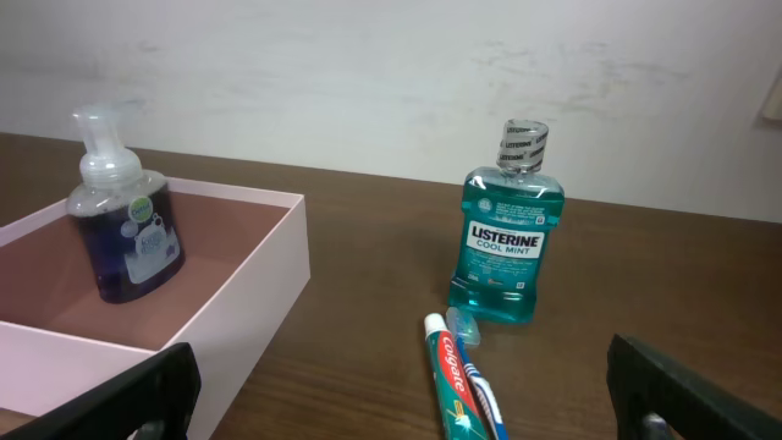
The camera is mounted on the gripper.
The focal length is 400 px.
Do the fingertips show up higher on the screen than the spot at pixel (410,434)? Yes.
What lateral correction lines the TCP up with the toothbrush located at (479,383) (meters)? 0.064 meters to the right.
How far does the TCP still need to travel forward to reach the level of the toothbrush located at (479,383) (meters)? ~0.135 meters.
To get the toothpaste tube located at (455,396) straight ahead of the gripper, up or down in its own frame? Down.
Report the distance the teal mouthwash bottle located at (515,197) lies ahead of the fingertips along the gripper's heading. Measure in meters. ~0.206 meters.
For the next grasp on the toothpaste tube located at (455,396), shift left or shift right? Right.
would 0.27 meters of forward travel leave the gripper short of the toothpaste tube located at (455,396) No.
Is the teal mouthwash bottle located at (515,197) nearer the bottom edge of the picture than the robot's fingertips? No.
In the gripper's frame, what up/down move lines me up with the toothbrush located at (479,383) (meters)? 0.151 meters down.
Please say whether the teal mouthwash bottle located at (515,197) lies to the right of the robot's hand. Yes.
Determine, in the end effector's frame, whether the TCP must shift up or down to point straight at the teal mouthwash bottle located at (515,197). Down.
